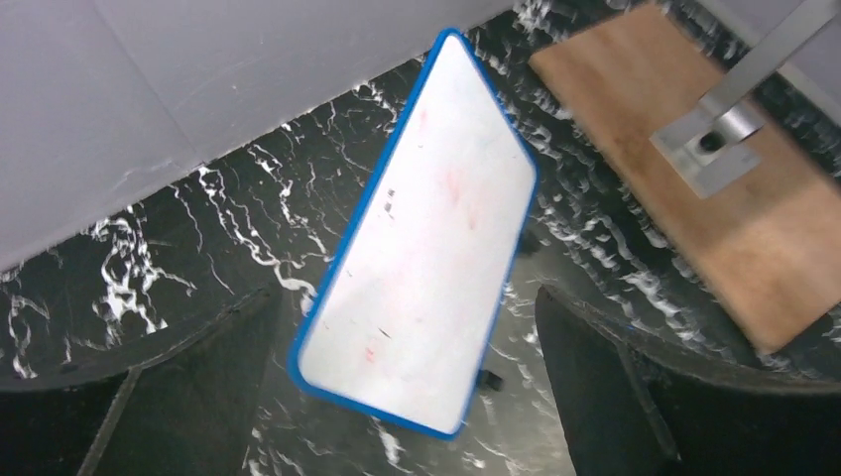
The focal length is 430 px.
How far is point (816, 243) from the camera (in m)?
0.495
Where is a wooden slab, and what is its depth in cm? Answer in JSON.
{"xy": [626, 73], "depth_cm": 55.9}
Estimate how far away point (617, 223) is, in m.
0.498
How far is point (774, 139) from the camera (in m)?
0.541
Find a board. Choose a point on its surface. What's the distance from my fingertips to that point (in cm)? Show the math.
Where the fingertips would meet: at (405, 293), depth: about 14.9 cm
Board: at (390, 346), depth: about 31.0 cm
Ahead = object depth - fingertip depth = 31.0 - 14.9 = 16.1 cm
Right of the fingertips: about -1.4 cm
Down from the fingertips: about 5.8 cm
Total distance = sqrt(ahead^2 + right^2 + down^2) = sqrt(16.1^2 + (-1.4)^2 + 5.8^2) = 17.2 cm
